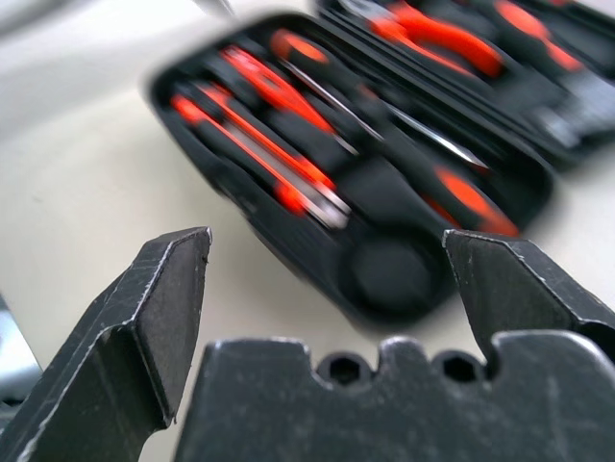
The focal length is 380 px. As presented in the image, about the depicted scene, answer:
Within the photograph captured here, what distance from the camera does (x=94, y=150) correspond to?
10.48 inches

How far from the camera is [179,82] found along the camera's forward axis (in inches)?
10.62

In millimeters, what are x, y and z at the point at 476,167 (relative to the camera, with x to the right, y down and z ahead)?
(99, -35, 219)

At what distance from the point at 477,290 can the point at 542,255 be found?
0.019 m

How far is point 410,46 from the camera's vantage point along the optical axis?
264mm

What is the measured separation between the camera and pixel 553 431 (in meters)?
0.041

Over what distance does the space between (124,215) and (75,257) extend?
0.037 metres

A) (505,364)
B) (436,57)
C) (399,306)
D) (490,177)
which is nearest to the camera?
(505,364)

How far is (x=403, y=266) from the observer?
190 mm

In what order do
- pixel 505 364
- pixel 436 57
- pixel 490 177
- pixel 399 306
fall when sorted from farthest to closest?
pixel 436 57
pixel 490 177
pixel 399 306
pixel 505 364

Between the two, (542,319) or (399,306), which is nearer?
(542,319)

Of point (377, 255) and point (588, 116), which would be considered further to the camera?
point (588, 116)

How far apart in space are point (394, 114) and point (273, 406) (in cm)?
22.4

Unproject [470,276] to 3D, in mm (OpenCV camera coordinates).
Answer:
(40, 12, 91)

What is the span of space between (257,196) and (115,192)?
0.106m

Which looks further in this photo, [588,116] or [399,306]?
[588,116]

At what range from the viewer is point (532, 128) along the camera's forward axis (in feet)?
0.737

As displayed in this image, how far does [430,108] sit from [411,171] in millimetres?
55

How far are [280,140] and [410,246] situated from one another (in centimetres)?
9.9

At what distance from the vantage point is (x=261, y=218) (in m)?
0.198

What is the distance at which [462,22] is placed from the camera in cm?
27.8

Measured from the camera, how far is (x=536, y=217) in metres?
0.196

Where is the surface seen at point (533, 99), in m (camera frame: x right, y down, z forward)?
(0.143, -0.080, 0.236)
